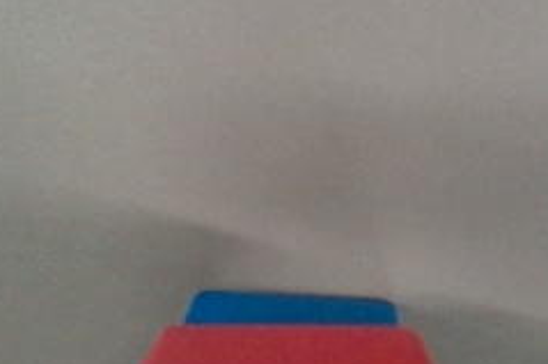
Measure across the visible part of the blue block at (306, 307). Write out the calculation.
Real span: about 4.9 cm
Edges: (189, 307), (395, 307)
Apparent span = 395 - 189 = 206 px
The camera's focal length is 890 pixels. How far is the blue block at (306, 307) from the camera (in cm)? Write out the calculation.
Depth = focal length * real span / apparent span = 890 * 4.9 / 206 = 21.2 cm
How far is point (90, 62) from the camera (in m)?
0.20
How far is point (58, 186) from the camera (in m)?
0.21
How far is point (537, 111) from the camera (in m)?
0.21
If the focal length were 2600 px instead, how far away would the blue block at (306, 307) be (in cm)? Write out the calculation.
Depth = focal length * real span / apparent span = 2600 * 4.9 / 206 = 61.8 cm
